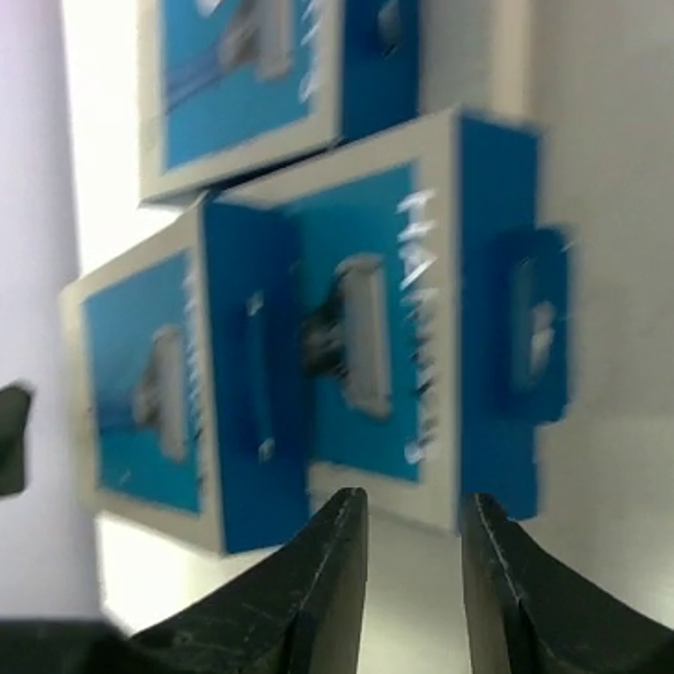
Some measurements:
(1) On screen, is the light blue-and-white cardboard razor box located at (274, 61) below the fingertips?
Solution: No.
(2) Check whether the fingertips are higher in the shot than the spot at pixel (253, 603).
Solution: Yes.
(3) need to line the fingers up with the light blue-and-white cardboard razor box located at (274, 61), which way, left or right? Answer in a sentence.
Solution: Measured against the claw, the light blue-and-white cardboard razor box located at (274, 61) lies left.
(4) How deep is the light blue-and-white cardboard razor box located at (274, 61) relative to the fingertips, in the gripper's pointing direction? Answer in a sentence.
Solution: Along the tool axis, the light blue-and-white cardboard razor box located at (274, 61) sits beyond the tool tip by 166 millimetres.
